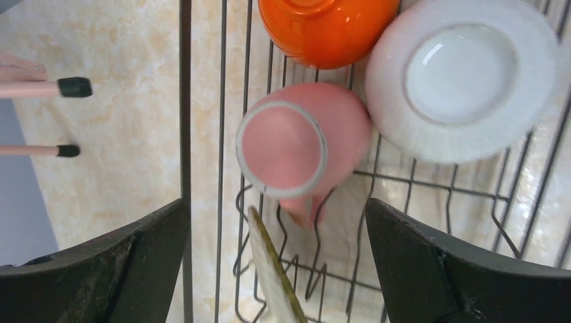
Please provide the x, y, z coordinates, in centimetres, of the pink cup in a frame centered at the closed fingertips of the gripper and aligned with the camera (x right, y down, z forward). Answer: (1.5, -3.9, 0.8)
